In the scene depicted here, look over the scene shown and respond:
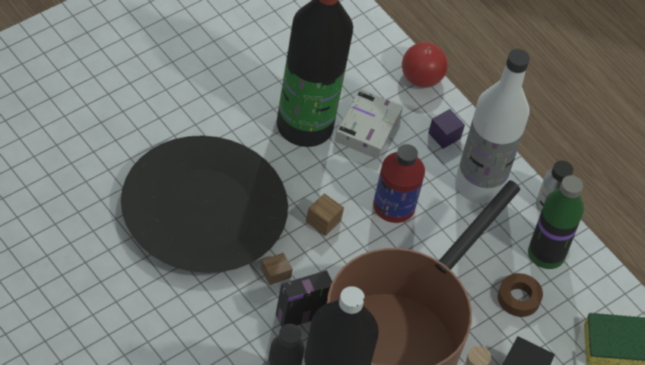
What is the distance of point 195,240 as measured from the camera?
2.904 m

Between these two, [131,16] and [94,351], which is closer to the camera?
[94,351]

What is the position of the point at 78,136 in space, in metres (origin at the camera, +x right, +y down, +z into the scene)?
(-0.363, -0.069, 2.992)

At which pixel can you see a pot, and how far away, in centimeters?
[418, 295], 287.3 centimeters

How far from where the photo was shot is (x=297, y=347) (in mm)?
2700

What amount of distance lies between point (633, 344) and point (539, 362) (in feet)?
0.521

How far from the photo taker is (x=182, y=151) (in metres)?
2.982

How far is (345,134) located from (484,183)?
0.223m

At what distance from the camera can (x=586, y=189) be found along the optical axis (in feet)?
12.524

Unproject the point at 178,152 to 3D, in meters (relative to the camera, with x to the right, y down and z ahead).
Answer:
(-0.214, -0.045, 2.980)

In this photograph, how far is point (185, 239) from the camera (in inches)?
114.29

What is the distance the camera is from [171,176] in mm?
2964

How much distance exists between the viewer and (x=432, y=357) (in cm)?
283.6

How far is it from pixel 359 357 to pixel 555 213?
44.7cm

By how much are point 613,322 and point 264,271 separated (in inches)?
19.87

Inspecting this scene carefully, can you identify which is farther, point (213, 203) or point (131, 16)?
point (131, 16)

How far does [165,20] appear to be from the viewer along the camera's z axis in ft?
10.308

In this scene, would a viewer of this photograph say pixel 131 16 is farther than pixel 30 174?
Yes
